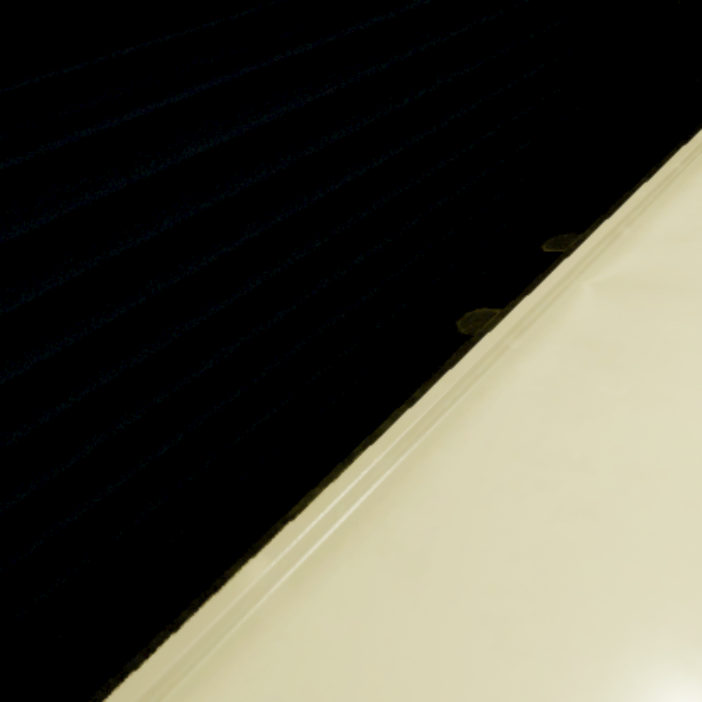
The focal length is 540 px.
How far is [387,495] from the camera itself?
787 millimetres

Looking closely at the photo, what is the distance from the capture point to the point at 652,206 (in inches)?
47.5

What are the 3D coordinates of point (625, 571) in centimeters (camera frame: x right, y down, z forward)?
(29, 23, 54)

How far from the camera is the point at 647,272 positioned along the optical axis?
0.99 metres

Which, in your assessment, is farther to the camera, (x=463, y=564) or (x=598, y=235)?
(x=598, y=235)

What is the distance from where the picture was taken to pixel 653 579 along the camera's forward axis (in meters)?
0.52

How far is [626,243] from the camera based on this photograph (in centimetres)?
111

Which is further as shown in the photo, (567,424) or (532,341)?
(532,341)

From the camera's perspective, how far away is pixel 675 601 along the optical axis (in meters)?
0.50

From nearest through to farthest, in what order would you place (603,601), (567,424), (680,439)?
(603,601), (680,439), (567,424)

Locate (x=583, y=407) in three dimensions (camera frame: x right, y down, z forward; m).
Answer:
(0.34, 0.08, 0.76)

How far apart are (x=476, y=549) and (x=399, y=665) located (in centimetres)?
15

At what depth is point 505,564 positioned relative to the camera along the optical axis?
0.61 m

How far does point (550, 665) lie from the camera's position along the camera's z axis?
50cm

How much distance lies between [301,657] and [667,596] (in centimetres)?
40

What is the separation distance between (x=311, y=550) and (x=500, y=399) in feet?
1.21

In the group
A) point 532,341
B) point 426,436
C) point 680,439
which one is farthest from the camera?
point 532,341

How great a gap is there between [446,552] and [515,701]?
187mm

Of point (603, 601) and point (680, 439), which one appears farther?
point (680, 439)

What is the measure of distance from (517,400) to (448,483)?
186 mm

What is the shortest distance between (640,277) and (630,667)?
732 mm

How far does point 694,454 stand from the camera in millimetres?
618

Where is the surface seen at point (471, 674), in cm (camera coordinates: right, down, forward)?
(12, 32, 53)
